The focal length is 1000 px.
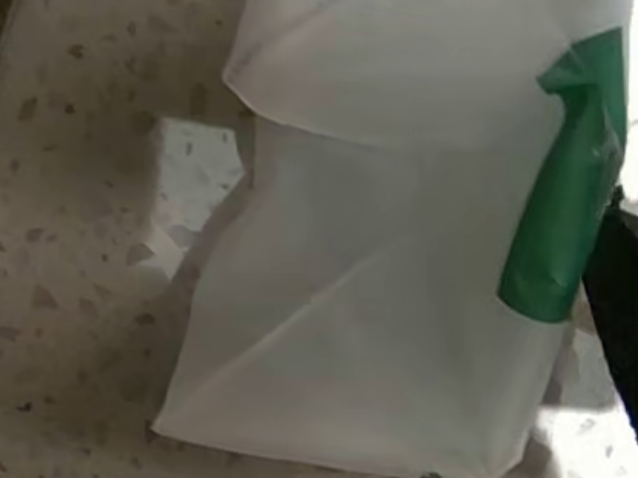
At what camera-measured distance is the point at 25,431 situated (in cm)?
15.4

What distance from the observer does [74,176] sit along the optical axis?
0.140 meters

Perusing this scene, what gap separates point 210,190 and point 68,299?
2.8cm

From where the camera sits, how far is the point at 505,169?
0.365 feet

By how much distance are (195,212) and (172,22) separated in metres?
0.027

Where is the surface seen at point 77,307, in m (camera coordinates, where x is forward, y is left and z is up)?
(0.147, 0.037, -0.010)

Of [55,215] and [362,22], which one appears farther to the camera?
[55,215]

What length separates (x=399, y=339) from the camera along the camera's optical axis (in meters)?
0.116

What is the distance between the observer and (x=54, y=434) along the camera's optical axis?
154 millimetres

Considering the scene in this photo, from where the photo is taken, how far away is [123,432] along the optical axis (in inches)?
6.09

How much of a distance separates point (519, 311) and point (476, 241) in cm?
1.0

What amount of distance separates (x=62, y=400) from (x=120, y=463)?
0.047ft

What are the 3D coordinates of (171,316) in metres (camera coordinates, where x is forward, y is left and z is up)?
(0.148, 0.023, -0.012)

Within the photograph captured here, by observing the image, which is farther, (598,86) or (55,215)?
(55,215)

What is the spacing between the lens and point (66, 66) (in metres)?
0.135

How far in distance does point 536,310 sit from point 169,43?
0.061 meters

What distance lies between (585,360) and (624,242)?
3.8cm

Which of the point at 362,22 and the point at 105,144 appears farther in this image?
the point at 105,144

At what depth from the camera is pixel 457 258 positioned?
0.115m

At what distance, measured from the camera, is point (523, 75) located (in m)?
0.103

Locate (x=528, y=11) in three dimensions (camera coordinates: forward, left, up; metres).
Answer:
(0.103, -0.019, 0.022)
